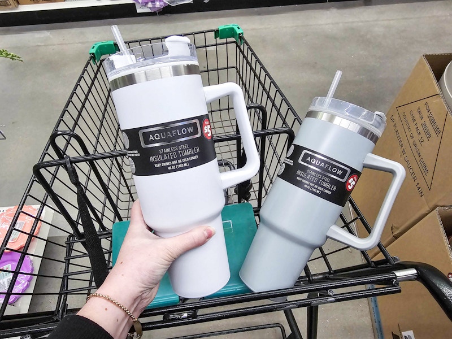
I'd like the distance from the camera to the clear plastic lid seen at x=151, y=56.
As far as I can tell, the clear plastic lid seen at x=151, y=56 is 37.2 centimetres from the camera.
Which of the white straw seen at x=333, y=87 and the white tumbler seen at x=178, y=151 is the camera farther from?
For the white straw seen at x=333, y=87 versus the white tumbler seen at x=178, y=151, the deeper object is the white straw.
What depth does the camera see the white handle seen at x=243, y=130 at?
From the viewpoint of this photo, the white handle seen at x=243, y=130 is 41.8 centimetres away.
Need depth of the gray handle seen at x=383, y=211 from the camera.
Along the camera's viewing axis, the gray handle seen at x=383, y=211 is 39.1 centimetres out.
What depth does the camera see pixel x=160, y=63 at?
Relative to the camera, pixel x=160, y=63 sits at a depth of 34.4 centimetres.
Is the gap between the camera and pixel x=301, y=181 smaller than 19 centimetres? True or false?
False.
For this image, determine the depth of pixel x=338, y=124.
Measured from the camera, pixel x=338, y=124 is 37.0 centimetres away.
